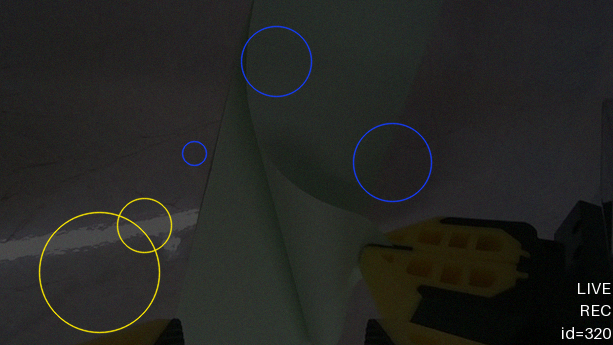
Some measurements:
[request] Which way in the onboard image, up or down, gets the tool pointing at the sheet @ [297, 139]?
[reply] For the fingers to point right at the sheet @ [297, 139], the wrist-cam view says move up.
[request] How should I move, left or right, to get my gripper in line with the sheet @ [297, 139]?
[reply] To reach the sheet @ [297, 139], the hand has to go right.
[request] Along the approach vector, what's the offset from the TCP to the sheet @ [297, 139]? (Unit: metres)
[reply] The approach depth from the fingertips to the sheet @ [297, 139] is about 0.089 meters.
